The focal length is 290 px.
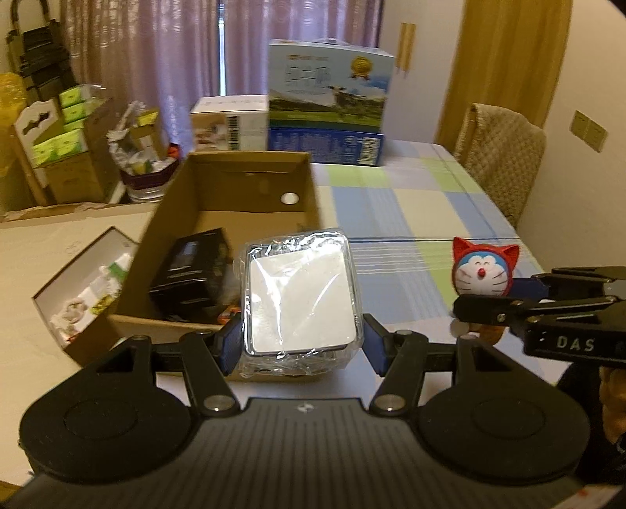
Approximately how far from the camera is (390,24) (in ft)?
3.526

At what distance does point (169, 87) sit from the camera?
137.4 cm

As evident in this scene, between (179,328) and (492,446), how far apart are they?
0.241m

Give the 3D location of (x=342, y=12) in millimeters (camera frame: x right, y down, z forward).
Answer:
(193, -1233, 1157)

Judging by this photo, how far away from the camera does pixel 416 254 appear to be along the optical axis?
50.3 cm

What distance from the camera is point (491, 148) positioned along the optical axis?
81.6cm

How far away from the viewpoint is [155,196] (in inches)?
43.40

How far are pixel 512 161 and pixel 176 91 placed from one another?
171.4 centimetres

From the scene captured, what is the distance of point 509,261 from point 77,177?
4.348 ft

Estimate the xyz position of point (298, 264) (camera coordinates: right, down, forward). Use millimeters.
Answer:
(-4, 9, 153)

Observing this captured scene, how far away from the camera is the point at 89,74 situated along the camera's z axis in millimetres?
1178

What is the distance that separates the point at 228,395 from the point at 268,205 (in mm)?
492

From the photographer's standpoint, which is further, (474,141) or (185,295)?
(474,141)

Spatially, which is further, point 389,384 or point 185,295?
point 185,295

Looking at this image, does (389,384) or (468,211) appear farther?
(468,211)

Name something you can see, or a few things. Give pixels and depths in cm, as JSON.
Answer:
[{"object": "plastic-wrapped white packet", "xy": [301, 298], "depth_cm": 14.4}, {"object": "black box", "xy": [192, 274], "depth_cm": 32.8}, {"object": "open cardboard box", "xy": [235, 172], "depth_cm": 48.7}]

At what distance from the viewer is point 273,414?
5.6 centimetres

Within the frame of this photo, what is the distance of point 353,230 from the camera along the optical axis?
1.763 feet
